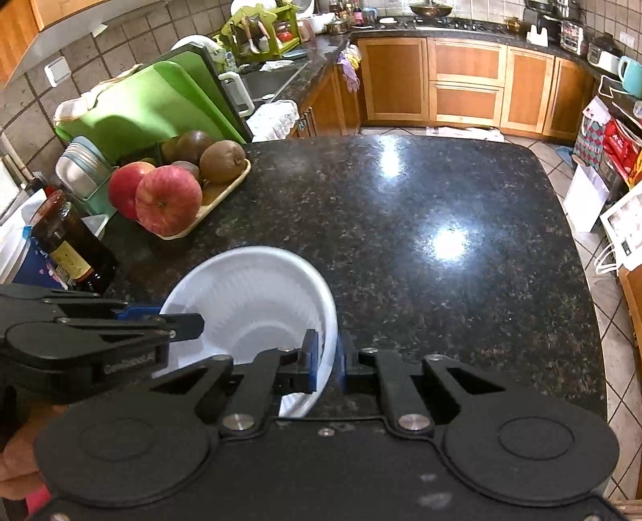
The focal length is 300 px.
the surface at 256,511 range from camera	3.3 cm
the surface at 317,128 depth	117.5 cm
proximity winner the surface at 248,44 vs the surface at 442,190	the surface at 442,190
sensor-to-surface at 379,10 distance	181.9 cm
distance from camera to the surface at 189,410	5.7 cm
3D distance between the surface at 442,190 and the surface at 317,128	102.6 cm
